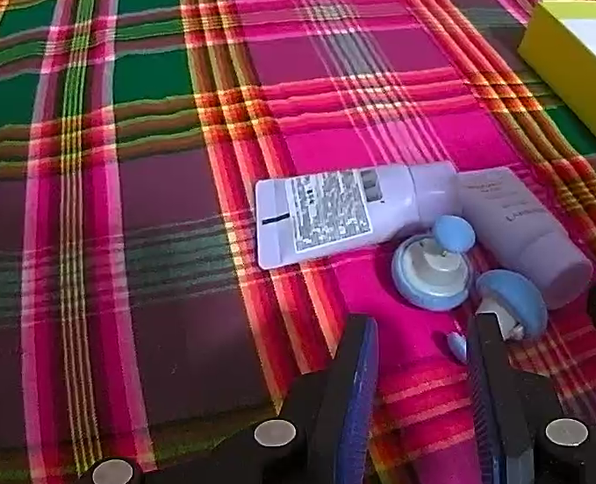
the surface at (347, 337) distance from viewpoint: 11.1 cm.
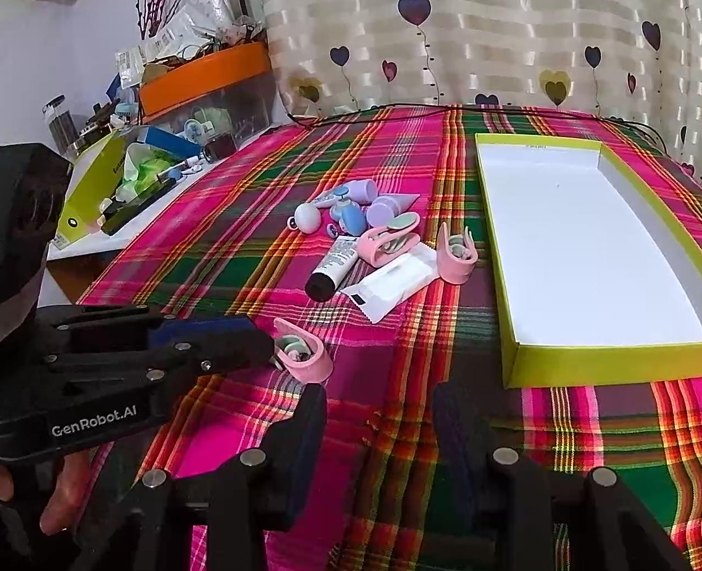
the surface at (272, 262) distance from viewpoint: 27.2 cm.
